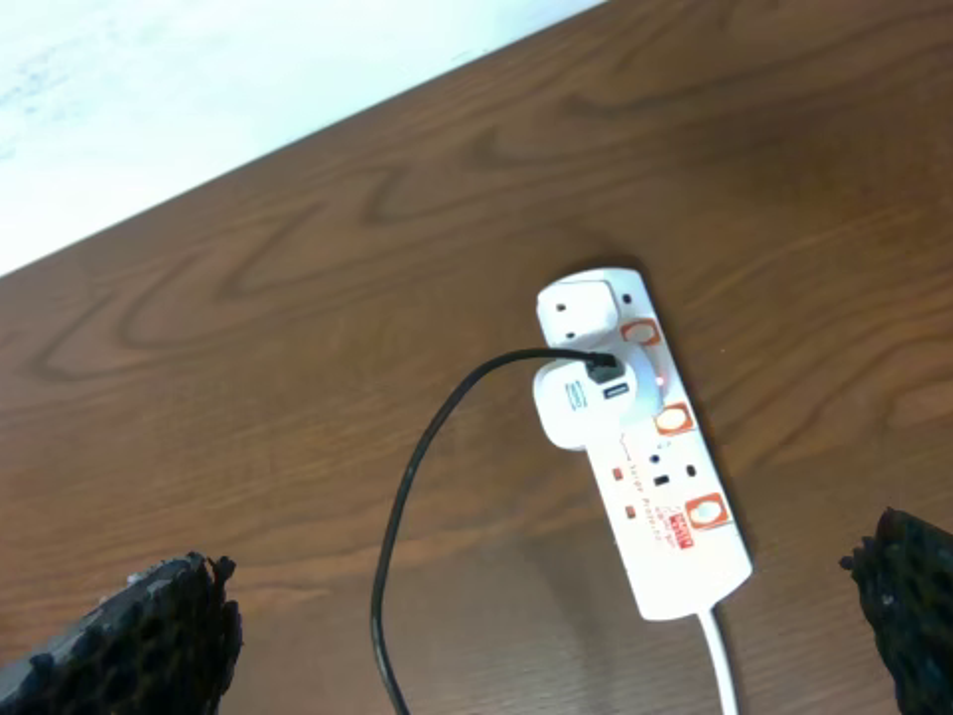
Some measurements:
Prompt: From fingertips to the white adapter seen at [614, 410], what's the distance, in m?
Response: About 0.257 metres straight-line.

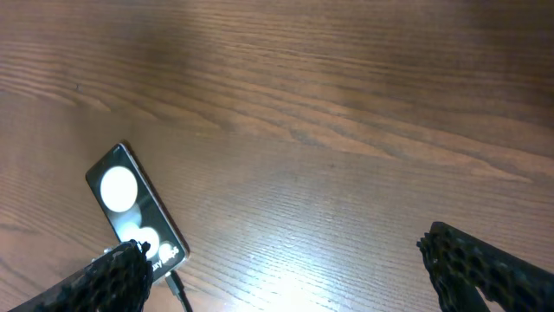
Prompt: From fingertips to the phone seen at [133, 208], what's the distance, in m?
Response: About 0.290 metres straight-line.

